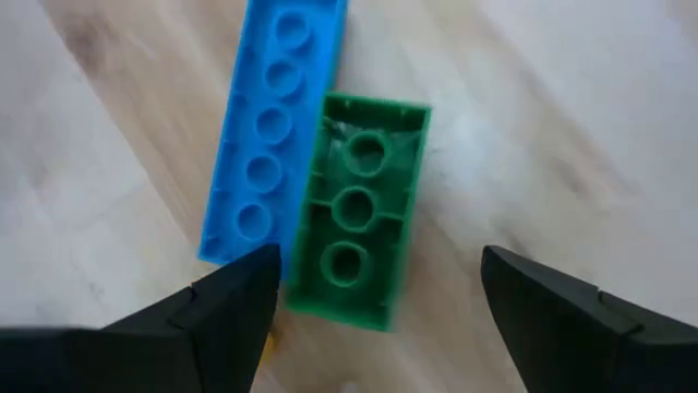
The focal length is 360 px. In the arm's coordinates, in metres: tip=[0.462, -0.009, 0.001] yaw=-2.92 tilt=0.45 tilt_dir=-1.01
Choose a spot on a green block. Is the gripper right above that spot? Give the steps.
Green block: pixel (360, 207)
Going straight down, the gripper lands at: (383, 258)
Error right in the picture ≈ -0.006 m
Error up in the picture ≈ 0.016 m
Picture right, in the arm's axes = (cos(yaw), sin(yaw)) = (cos(-2.92), sin(-2.92)) = (-0.976, -0.220)
Picture up, in the arm's axes = (-sin(yaw), cos(yaw)) = (0.220, -0.976)
Move = error right · picture right + error up · picture up = -0.006 · (-0.976, -0.220) + 0.016 · (0.220, -0.976) = (0.009, -0.014) m
New position = tip + move = (0.462, -0.009) + (0.009, -0.014) = (0.471, -0.023) m
Length of the move = √(0.009² + (-0.014)²) = 0.017 m
Lined up (within 0.02 m)? 0.017 < 0.02, so yes
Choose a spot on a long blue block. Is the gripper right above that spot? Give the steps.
Long blue block: pixel (273, 130)
Going straight down, the gripper lands at: (383, 258)
Error right in the picture ≈ -0.035 m
Error up in the picture ≈ 0.041 m
Picture right, in the arm's axes = (cos(yaw), sin(yaw)) = (cos(-2.92), sin(-2.92)) = (-0.976, -0.220)
Picture up, in the arm's axes = (-sin(yaw), cos(yaw)) = (0.220, -0.976)
Move = error right · picture right + error up · picture up = -0.035 · (-0.976, -0.220) + 0.041 · (0.220, -0.976) = (0.043, -0.032) m
New position = tip + move = (0.462, -0.009) + (0.043, -0.032) = (0.505, -0.041) m
Length of the move = √(0.043² + (-0.032)²) = 0.054 m
Lined up (within 0.02 m)? 0.054 ≥ 0.02, so no
